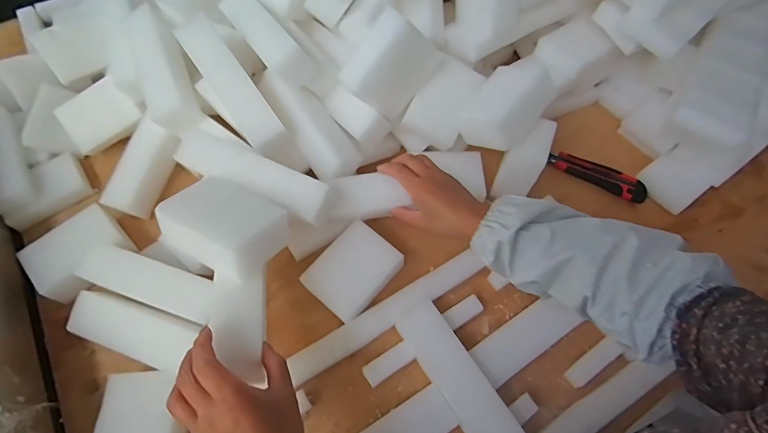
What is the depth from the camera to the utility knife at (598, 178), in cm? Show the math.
Edges: (549, 154), (647, 197)
Real size across the view ≈ 17.4 cm
Apparent size = √((647 − 549)² + (197 − 154)²) = 107 px
Focal length ≈ 400 px
Depth = focal length × real size ÷ apparent size = 400 × 17.4 ÷ 107 = 65.0 cm
